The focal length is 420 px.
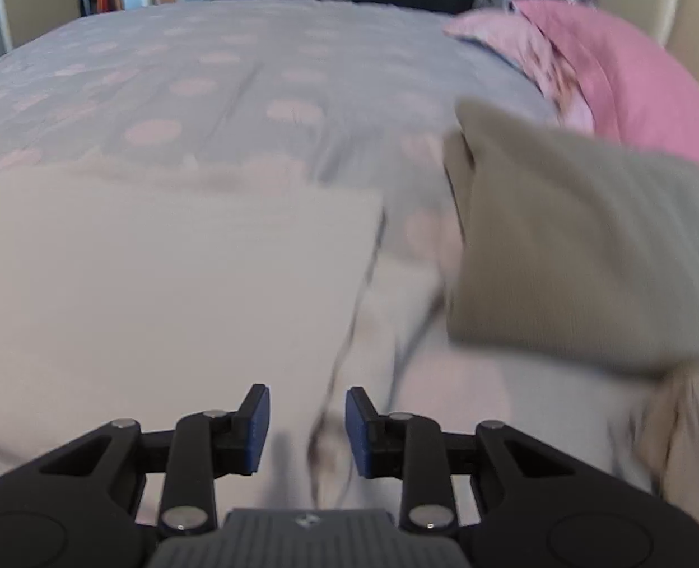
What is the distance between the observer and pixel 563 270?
0.830 feet

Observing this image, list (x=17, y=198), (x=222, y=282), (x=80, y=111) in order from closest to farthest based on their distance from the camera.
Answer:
(x=222, y=282), (x=17, y=198), (x=80, y=111)

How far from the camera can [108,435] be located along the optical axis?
0.248 feet

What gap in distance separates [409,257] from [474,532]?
0.272 meters

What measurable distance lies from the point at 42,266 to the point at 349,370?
10.05 inches

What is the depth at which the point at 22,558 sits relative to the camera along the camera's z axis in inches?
1.34

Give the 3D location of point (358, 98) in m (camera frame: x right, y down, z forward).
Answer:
(0.016, -0.254, 0.533)

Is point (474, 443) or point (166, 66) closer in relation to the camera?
point (474, 443)

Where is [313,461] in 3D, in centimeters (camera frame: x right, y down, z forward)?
(-1.7, 9.0, 19.7)

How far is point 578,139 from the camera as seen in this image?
361 mm

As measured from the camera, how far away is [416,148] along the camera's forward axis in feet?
1.453

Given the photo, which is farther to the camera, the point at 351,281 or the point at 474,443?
the point at 351,281

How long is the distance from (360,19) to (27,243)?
1.012m

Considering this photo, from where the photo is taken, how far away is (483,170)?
31.2 centimetres

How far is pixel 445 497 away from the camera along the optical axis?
6.2 centimetres

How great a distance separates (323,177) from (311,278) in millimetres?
133

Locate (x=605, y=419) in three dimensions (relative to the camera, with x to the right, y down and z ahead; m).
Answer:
(0.176, 0.089, 0.233)

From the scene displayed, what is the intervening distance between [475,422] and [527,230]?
133mm

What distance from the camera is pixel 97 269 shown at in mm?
273

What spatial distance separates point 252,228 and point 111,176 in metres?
0.178

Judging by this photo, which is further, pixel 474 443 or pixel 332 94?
pixel 332 94

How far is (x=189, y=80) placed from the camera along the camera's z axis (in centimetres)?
54.9

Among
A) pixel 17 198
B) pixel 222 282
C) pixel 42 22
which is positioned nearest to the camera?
pixel 222 282
